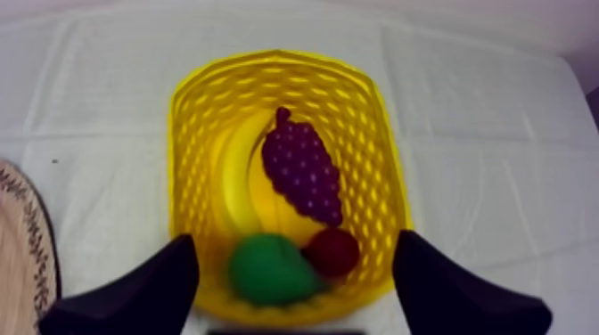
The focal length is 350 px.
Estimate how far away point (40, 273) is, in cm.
26.3
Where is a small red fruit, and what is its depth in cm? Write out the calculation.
Position in the image: (334, 251)
Edges: (316, 235), (351, 270)
Size in the image = sqrt((351 - 316)**2 + (270 - 235)**2) = 49 px
Physical size ~ 4.5 cm
Distance from the camera = focal length * physical size / size in the image = 350 * 4.5 / 49 = 32.1 cm
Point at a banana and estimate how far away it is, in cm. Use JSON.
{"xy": [233, 178], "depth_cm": 31.9}
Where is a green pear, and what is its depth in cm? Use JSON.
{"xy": [266, 269], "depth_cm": 22.0}
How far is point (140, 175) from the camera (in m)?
0.333
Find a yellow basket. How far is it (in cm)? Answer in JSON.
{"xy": [374, 151], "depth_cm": 31.3}
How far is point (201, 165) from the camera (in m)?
0.292
